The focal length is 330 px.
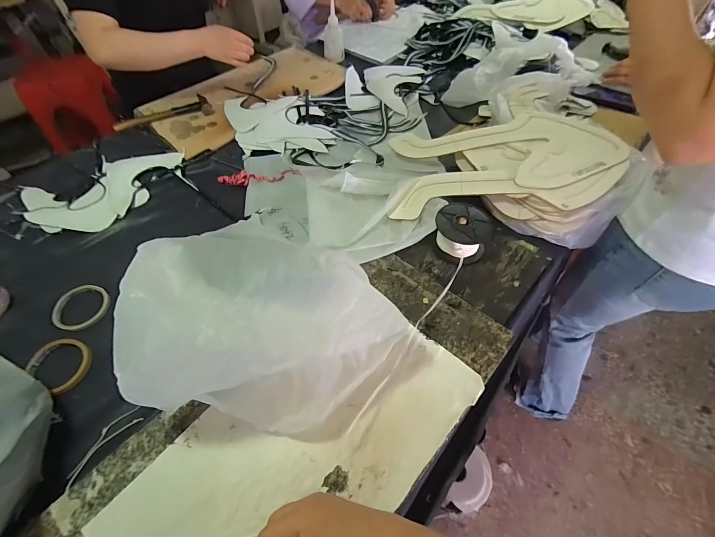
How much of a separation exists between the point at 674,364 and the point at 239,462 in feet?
5.087

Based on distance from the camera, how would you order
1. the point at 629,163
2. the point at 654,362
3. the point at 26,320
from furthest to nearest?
1. the point at 654,362
2. the point at 629,163
3. the point at 26,320

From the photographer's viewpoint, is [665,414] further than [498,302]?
Yes

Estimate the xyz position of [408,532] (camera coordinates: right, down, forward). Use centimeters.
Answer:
(4.2, 21.6, 26.9)

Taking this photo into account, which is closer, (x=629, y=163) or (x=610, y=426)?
(x=629, y=163)

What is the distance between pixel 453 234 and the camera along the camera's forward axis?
1.827 feet

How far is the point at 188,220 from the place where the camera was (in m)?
0.674

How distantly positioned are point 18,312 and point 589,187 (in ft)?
3.378

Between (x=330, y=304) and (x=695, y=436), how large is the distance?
1.423 m

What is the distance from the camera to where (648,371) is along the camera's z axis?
1206 millimetres

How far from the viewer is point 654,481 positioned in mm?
1012

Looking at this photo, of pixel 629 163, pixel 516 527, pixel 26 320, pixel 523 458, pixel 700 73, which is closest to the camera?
pixel 700 73

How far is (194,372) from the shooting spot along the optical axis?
337mm

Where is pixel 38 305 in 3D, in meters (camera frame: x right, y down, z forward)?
(-0.541, 0.063, 0.557)

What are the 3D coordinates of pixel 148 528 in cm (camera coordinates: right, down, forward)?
(-23.4, 29.1, 36.9)

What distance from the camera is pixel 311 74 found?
3.241 feet

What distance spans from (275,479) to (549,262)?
548 mm

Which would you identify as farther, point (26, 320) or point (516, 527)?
point (516, 527)

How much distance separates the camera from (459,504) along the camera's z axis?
0.855 m

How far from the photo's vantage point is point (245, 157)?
2.580 ft

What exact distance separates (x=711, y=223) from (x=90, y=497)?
90.0 cm

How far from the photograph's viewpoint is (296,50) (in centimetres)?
107.4

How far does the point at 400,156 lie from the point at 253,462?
668 mm
